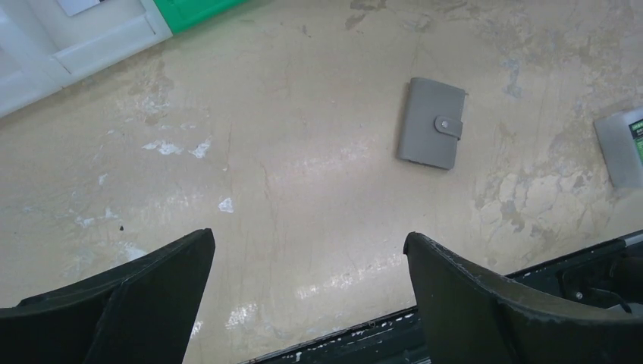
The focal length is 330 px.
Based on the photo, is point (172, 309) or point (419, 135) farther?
point (419, 135)

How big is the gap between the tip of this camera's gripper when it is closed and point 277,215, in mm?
242

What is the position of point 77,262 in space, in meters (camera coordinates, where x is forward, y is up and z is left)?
(0.341, -0.082, 0.263)

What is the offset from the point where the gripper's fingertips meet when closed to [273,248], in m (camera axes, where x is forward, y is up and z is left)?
(0.234, -0.050, 0.054)

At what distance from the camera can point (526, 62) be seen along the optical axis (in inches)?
18.18

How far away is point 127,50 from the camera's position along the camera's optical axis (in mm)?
330

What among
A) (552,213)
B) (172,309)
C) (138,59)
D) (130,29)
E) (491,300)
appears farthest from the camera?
(552,213)

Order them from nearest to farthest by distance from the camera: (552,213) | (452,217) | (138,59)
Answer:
(138,59)
(452,217)
(552,213)

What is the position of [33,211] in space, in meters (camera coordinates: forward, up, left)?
(0.334, -0.027, 0.304)

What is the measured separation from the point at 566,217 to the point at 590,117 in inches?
6.13

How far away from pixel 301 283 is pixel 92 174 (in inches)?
10.20

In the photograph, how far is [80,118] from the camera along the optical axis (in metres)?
0.346

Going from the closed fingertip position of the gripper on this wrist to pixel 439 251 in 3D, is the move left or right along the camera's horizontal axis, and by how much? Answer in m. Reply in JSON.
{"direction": "right", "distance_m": 0.048}

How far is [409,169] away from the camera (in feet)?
1.379

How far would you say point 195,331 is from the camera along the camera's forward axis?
0.362 meters

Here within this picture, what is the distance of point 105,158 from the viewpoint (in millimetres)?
349

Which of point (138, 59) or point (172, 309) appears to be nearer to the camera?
point (172, 309)

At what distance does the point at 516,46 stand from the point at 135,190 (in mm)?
532

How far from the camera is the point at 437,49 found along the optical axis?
0.434m

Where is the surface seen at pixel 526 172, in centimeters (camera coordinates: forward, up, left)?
(45.6, 1.7, -28.2)

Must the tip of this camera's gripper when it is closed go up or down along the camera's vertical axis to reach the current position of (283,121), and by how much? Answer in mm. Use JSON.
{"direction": "up", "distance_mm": 100}

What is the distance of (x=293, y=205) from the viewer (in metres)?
0.388

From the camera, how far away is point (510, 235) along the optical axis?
1.467ft

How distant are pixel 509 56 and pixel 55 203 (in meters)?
0.591

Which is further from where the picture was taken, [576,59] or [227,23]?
[576,59]

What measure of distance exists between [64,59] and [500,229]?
21.18 inches

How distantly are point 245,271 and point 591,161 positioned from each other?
0.516m
